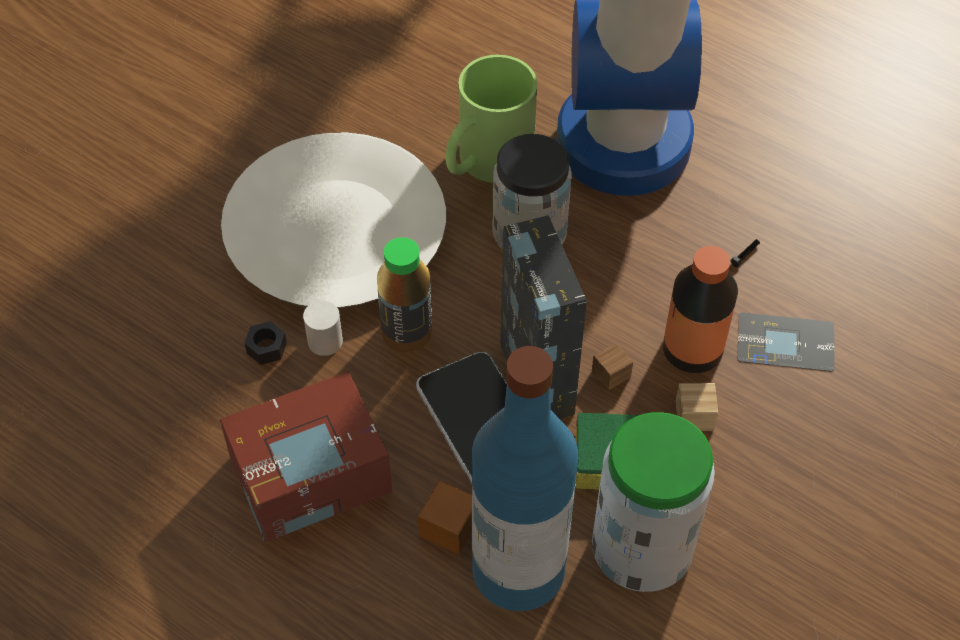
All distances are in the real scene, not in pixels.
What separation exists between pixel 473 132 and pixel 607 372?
27.4 centimetres

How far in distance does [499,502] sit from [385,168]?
19.31 inches

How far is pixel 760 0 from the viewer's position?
5.217 ft

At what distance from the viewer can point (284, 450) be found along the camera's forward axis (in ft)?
3.92

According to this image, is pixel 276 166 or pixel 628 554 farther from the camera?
pixel 276 166

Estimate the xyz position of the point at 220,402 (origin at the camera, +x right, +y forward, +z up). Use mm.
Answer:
(-228, 1296, -72)

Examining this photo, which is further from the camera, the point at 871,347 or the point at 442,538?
the point at 871,347

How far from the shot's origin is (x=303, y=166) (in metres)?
1.44

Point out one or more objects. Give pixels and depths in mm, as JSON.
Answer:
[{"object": "box", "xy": [307, 455], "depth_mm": 1192}, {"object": "block", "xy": [698, 404], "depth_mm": 1260}]

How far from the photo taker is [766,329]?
1.34 metres

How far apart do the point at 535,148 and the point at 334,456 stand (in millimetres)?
340

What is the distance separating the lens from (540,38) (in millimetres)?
1556

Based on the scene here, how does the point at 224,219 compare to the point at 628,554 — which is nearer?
the point at 628,554

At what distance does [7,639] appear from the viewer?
3.836ft

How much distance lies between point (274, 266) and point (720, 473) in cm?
44.9

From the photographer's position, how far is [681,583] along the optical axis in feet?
3.93

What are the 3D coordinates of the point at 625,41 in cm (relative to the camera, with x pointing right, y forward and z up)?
(12.6, 128.1, 24.1)

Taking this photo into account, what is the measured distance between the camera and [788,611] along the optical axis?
1185 millimetres
